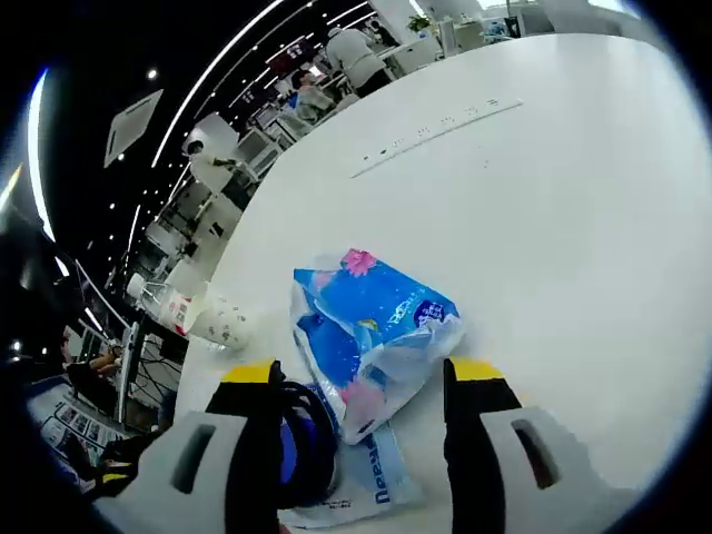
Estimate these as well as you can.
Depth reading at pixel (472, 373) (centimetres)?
8.4
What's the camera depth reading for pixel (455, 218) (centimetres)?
18.6
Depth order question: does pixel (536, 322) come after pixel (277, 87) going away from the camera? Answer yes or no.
no
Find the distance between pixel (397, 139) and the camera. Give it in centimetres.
33.5
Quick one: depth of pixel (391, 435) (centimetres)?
10.7
